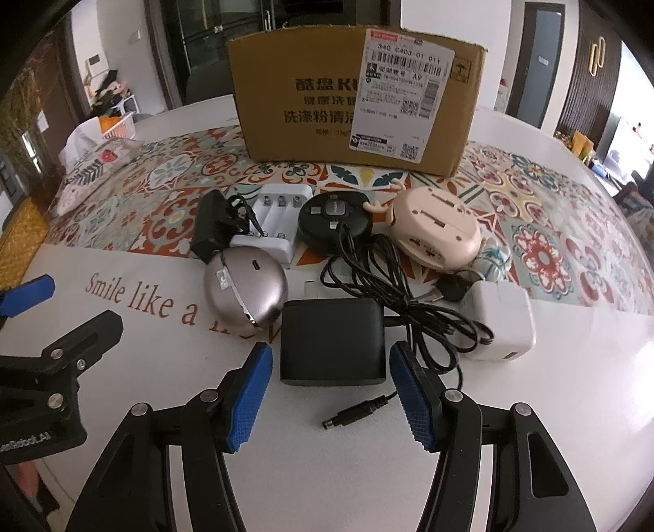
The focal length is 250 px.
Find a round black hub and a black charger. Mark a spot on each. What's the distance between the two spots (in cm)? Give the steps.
Round black hub: pixel (335, 218), depth ≈ 16.6 cm
Black charger: pixel (209, 231), depth ≈ 16.2 cm
Offset in the image plane ≈ 9.0 cm
Depth offset = 16.6 − 16.2 = 0.4 cm
Straight-line distance = √(offset in the image plane² + depth offset²) = √(9.0² + 0.4²) = 9.0 cm
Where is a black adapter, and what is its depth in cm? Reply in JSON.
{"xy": [333, 342], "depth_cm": 11.8}
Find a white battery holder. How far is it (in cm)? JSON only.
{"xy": [278, 220], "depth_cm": 19.4}
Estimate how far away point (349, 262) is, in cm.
15.1
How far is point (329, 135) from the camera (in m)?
0.218
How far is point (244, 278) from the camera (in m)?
0.138
